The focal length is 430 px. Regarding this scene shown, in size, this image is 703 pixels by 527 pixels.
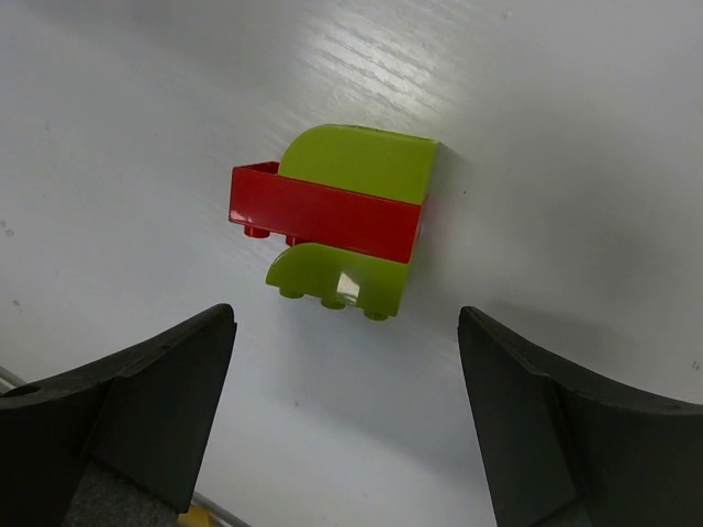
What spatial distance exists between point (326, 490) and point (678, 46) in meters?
0.226

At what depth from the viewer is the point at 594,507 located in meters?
0.066

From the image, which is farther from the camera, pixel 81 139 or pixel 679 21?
pixel 81 139

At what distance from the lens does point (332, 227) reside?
139 mm

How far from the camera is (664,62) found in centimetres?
13.3

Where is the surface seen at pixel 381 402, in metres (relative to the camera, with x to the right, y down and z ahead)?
(0.009, 0.063, 0.190)

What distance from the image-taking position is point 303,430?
203 mm

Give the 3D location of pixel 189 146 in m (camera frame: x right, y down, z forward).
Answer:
(-0.071, -0.047, 0.176)

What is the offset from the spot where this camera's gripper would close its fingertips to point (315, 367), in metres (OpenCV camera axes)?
(-0.014, 0.028, 0.043)

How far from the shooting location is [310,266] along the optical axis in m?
0.145

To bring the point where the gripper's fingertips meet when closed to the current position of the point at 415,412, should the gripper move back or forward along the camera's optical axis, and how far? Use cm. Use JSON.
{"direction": "forward", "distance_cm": 3.8}

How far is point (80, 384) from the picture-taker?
0.260 ft

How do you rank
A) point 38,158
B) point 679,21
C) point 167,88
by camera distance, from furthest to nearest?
point 38,158
point 167,88
point 679,21

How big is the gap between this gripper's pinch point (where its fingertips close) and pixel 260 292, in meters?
0.054

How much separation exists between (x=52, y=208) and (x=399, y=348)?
0.569ft

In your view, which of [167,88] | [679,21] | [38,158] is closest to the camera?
[679,21]

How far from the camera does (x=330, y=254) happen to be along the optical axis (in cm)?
14.2

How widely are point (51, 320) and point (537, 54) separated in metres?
0.252

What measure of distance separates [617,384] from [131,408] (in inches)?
3.75

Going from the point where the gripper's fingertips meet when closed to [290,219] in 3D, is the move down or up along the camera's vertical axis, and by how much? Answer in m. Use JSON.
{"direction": "up", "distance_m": 0.033}

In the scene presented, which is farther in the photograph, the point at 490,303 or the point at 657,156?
the point at 490,303

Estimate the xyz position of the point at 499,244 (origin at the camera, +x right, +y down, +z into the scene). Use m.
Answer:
(0.051, -0.006, 0.160)

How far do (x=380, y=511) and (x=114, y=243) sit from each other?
7.03 inches

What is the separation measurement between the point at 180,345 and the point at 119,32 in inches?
5.44

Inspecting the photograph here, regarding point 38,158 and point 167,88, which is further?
point 38,158

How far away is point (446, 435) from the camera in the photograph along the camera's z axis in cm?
18.7

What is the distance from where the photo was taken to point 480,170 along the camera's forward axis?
0.154m
